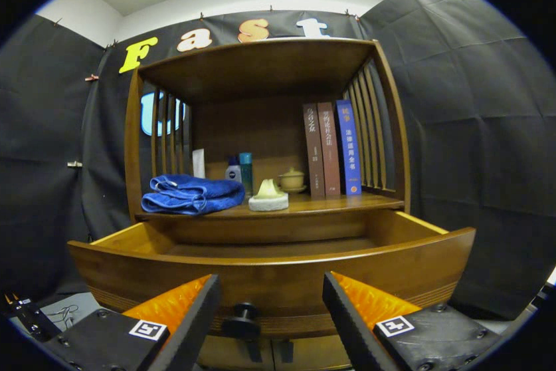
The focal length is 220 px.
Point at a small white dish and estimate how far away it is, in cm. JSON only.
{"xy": [269, 197], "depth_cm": 39.1}
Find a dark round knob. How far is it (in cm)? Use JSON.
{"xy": [242, 313], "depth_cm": 16.4}
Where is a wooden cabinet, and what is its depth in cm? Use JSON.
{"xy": [266, 72], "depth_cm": 48.5}
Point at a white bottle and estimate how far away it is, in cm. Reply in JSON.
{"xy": [234, 170], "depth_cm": 65.8}
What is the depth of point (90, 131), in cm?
95.4
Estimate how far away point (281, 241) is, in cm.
48.6
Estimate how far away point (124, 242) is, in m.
0.305
